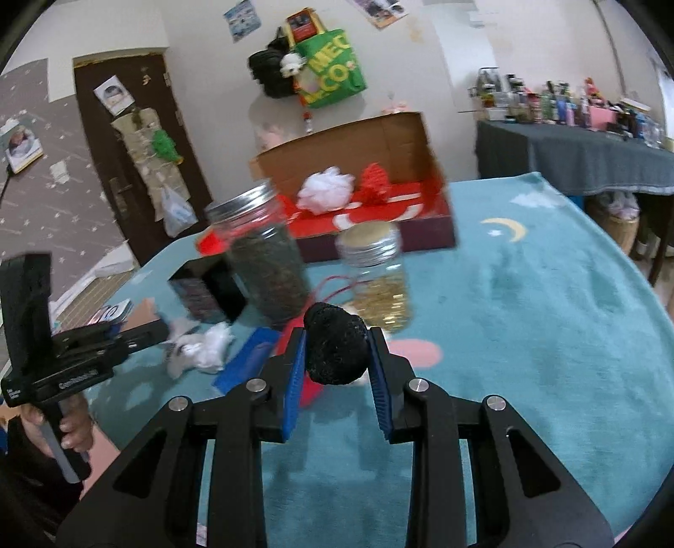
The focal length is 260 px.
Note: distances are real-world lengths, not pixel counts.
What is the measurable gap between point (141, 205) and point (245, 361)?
154.9 centimetres

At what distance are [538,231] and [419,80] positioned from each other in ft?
4.057

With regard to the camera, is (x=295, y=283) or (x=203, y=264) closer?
(x=295, y=283)

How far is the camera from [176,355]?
221 mm

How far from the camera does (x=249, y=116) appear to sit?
1.368 m

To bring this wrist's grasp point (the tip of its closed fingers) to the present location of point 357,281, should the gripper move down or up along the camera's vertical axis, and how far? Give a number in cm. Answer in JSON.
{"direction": "up", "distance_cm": 2.8}

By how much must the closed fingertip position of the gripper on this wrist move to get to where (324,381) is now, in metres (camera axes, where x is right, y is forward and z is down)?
(-0.005, -0.022, 0.013)

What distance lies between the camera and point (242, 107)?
134.2 cm

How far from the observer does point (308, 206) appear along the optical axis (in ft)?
1.410

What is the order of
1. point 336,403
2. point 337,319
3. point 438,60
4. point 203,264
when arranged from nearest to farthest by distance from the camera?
point 337,319 → point 336,403 → point 203,264 → point 438,60

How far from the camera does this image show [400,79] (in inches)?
41.48

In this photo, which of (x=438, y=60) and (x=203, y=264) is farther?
(x=438, y=60)

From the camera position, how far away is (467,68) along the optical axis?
0.903m

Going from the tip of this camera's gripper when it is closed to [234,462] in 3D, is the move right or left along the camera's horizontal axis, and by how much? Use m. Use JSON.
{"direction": "left", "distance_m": 0.024}

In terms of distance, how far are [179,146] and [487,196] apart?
189.5cm

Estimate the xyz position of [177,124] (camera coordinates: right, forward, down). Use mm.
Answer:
(-1137, 1416, -1047)

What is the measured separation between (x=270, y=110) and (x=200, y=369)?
1553mm

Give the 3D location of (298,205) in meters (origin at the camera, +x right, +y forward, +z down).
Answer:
(-0.062, 0.434, -0.108)

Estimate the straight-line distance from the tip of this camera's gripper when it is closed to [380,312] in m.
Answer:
0.065

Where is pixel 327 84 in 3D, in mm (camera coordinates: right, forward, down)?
(-33, 1008, -874)

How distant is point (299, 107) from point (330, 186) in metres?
1.186

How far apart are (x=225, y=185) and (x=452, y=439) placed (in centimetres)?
197.1

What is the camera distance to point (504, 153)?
2.549 feet

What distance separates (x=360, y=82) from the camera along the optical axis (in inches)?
39.91

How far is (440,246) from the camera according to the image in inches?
10.38

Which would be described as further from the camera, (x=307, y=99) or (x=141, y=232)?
(x=141, y=232)

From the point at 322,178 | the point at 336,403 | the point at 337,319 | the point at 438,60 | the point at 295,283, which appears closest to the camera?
the point at 337,319
